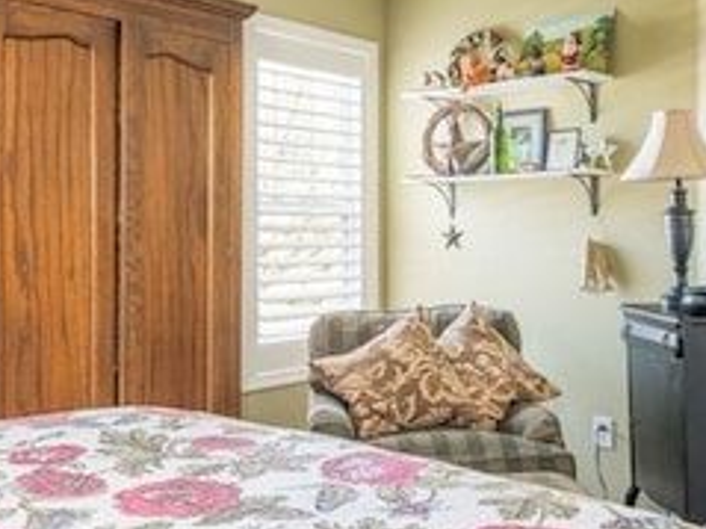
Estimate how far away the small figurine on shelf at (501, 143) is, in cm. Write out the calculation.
Edge pixels: (500, 105), (499, 173)
Actual size ≈ 31.3 cm
Apparent size = √((500 − 499)² + (173 − 105)²) = 68 px
Focal length ≈ 900 px
Distance = focal length × actual size ÷ apparent size = 900 × 31.3 ÷ 68 = 414.3 cm
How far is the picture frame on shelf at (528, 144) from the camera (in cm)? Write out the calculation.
Edge pixels: (524, 108), (524, 172)
Actual size ≈ 28.9 cm
Apparent size = 172 − 108 = 64 px
Distance = focal length × actual size ÷ apparent size = 900 × 28.9 ÷ 64 = 406.4 cm
